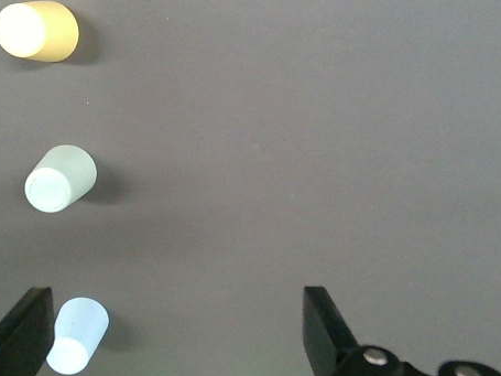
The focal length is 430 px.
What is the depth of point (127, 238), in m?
0.612
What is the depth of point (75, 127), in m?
0.573
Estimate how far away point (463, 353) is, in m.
0.656
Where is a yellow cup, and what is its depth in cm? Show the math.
Position in the image: (39, 31)
Edge pixels: (36, 1), (36, 60)
Size in pixels = 60 − 1 = 59 px
Actual size ≈ 6.5 cm
Depth = focal length × actual size / size in pixels = 430 × 6.5 / 59 = 47.4 cm
